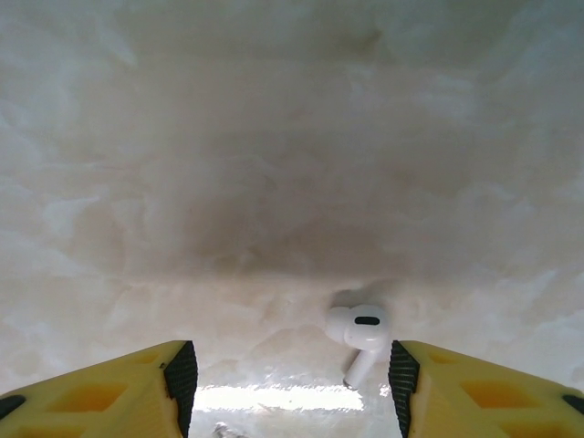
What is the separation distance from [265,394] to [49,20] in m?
0.157

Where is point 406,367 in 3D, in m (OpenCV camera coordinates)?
(0.026, 0.033, 0.082)

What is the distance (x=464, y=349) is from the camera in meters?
0.131

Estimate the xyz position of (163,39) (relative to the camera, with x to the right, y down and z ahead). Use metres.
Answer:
(-0.045, -0.064, 0.125)

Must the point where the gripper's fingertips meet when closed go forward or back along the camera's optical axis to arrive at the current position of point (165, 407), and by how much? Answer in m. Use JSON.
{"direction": "back", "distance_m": 0.020}

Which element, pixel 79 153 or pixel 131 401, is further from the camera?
pixel 79 153

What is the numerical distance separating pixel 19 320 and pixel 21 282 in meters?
0.015

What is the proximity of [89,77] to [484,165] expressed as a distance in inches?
5.64

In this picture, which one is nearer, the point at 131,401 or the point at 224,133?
the point at 131,401

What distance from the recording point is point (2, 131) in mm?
131

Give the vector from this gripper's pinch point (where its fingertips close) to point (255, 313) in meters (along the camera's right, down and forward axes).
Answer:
(-0.014, -0.002, 0.040)

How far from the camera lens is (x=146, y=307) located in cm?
13.5

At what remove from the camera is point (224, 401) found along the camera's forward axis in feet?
0.450

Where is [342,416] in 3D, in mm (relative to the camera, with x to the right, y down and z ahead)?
(19, 74, 136)

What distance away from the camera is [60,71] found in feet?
0.418

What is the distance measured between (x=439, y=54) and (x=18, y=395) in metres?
0.145

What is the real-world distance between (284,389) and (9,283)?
11.3cm

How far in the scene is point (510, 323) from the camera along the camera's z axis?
0.130 meters

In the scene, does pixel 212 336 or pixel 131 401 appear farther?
pixel 212 336

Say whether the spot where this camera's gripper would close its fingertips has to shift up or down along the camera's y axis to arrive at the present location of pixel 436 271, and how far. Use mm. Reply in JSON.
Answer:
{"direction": "up", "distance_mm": 18}

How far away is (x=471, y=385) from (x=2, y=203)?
0.162 meters

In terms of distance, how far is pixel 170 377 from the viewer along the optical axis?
0.076m

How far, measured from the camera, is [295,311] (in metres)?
0.133

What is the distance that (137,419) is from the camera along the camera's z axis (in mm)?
61

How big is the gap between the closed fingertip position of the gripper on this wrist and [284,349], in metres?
0.043
